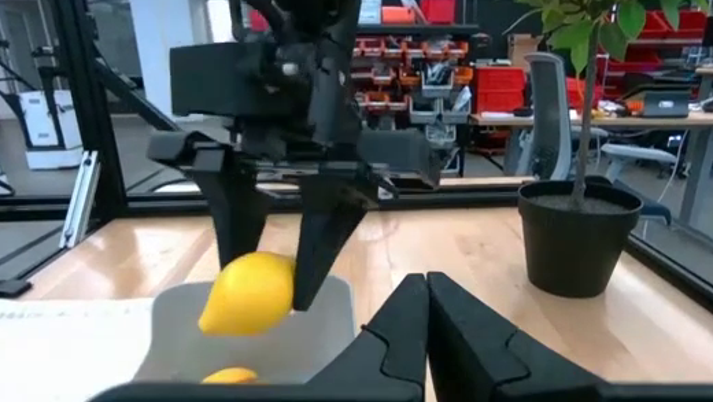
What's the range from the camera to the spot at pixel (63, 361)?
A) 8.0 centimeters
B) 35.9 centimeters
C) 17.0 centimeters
B) 35.9 centimeters
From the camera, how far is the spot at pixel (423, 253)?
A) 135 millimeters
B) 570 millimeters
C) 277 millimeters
B) 570 millimeters
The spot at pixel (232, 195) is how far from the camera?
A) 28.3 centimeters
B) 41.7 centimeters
A) 28.3 centimeters
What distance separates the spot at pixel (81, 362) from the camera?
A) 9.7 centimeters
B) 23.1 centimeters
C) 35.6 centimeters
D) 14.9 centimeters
C) 35.6 centimeters
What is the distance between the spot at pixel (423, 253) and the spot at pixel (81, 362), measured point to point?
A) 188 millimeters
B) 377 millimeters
B) 377 millimeters
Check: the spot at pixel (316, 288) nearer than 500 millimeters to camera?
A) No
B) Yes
B) Yes
